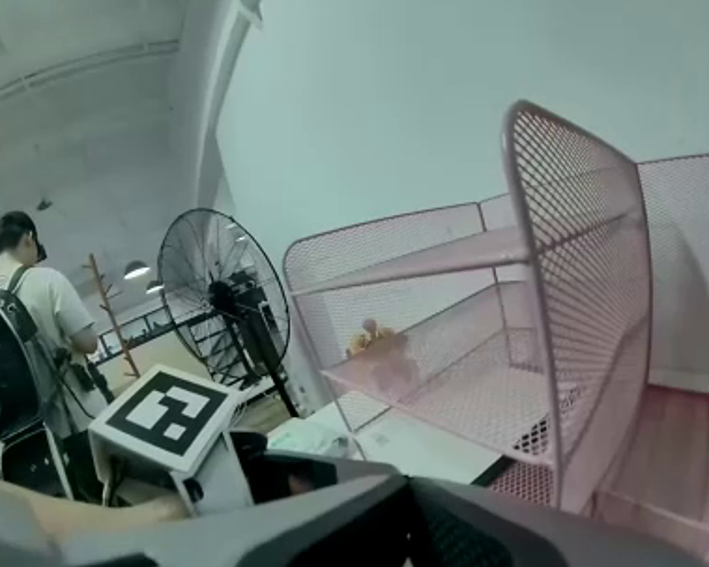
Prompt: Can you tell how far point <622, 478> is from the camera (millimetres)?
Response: 140 millimetres

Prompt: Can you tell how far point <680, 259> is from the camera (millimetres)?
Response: 197 millimetres

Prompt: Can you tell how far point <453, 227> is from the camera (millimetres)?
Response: 370 millimetres

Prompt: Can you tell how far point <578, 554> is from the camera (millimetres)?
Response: 31 millimetres

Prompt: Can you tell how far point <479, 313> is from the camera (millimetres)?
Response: 379 millimetres

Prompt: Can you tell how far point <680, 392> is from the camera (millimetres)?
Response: 182 millimetres

